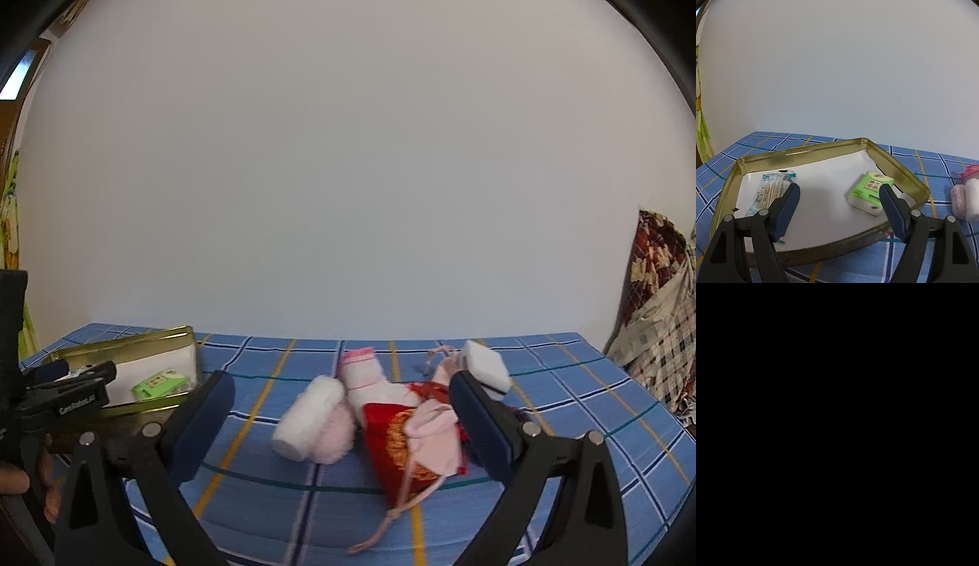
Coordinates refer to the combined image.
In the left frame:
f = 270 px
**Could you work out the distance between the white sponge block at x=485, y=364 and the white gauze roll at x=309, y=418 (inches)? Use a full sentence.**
The 3D distance between the white sponge block at x=485, y=364 and the white gauze roll at x=309, y=418 comes to 8.0 inches.

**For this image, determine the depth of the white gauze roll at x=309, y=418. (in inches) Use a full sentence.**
In camera coordinates, the white gauze roll at x=309, y=418 has a depth of 7.4 inches.

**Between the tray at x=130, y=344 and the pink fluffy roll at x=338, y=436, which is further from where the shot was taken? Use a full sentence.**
Looking at the pink fluffy roll at x=338, y=436 and the tray at x=130, y=344, the one further back is the tray.

